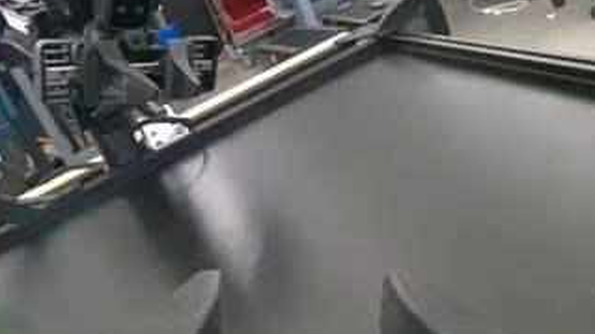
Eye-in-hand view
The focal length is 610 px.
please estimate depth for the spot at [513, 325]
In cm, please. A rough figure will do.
32
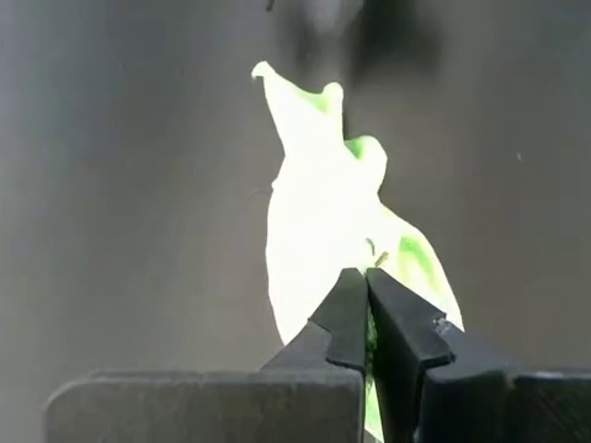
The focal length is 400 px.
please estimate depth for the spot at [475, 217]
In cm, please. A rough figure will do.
31
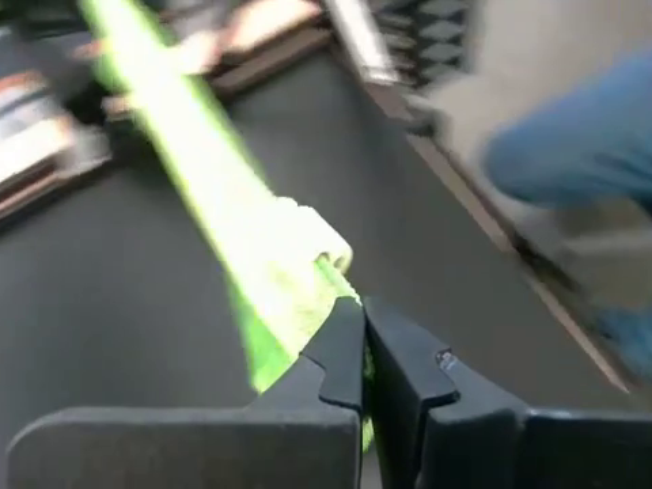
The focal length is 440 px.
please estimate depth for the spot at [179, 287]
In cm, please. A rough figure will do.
53
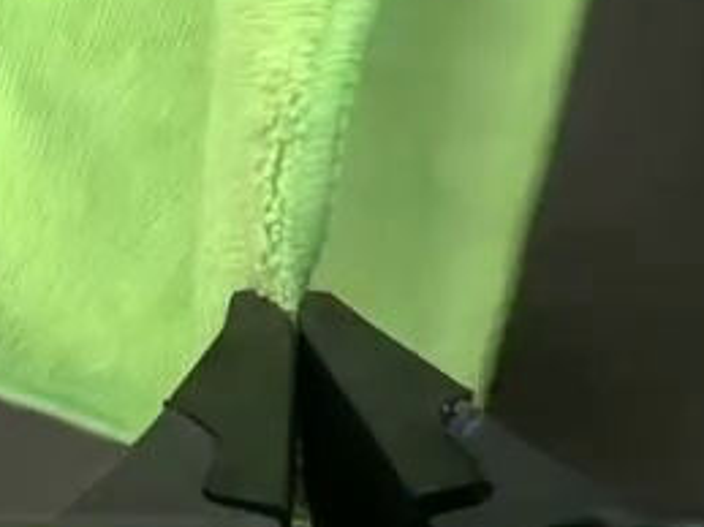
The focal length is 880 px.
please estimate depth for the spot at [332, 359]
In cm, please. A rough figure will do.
9
